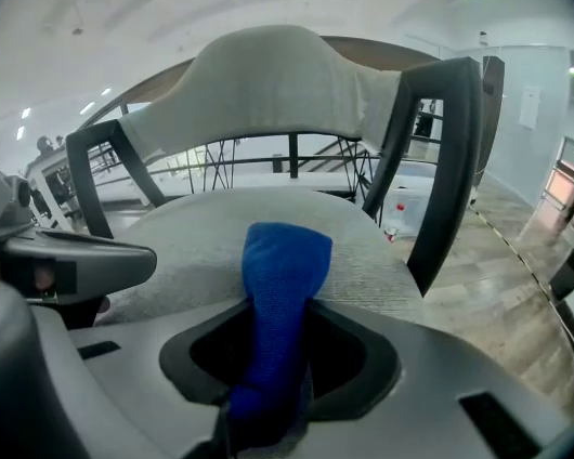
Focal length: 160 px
* **depth reading for the cloth at pixel <278, 310>:** 9.3 cm
* **the spot at pixel <262, 355>/the spot at pixel <203, 194> closer to camera:** the spot at pixel <262, 355>
* **real distance the cloth at pixel <278, 310> to the spot at pixel <229, 296>:** 6.1 cm
